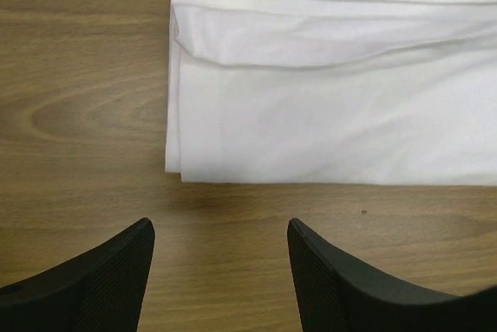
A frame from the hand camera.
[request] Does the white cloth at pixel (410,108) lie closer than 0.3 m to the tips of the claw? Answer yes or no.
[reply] yes
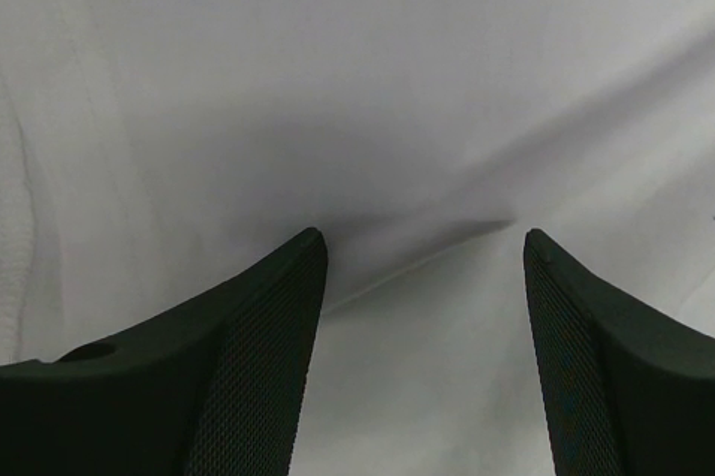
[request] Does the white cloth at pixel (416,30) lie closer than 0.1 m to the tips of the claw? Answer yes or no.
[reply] yes
